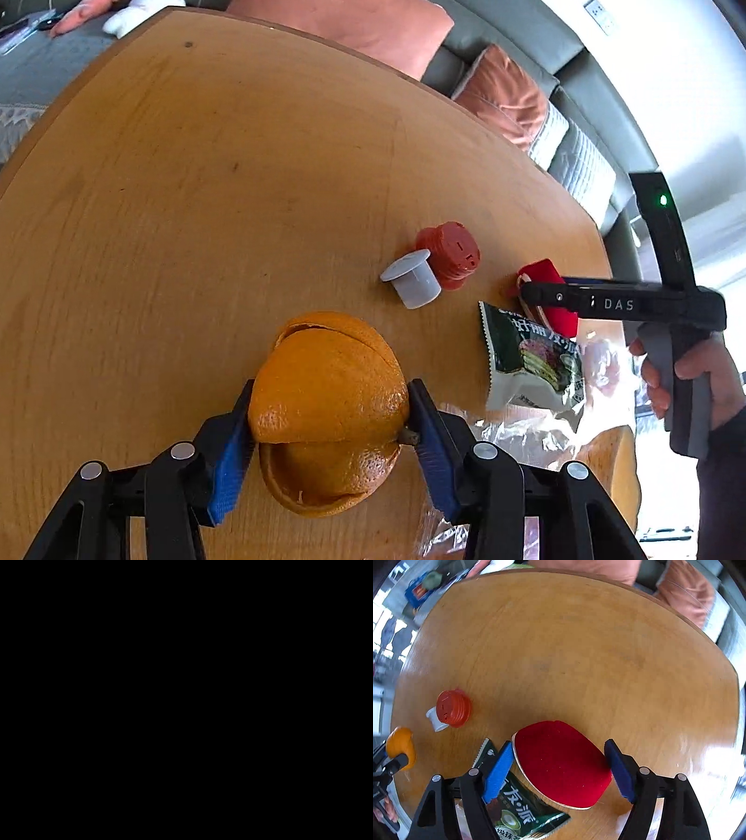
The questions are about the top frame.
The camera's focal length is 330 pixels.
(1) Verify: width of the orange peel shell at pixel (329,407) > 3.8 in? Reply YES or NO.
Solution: NO.
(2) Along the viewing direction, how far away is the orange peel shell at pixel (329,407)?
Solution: 9 cm.
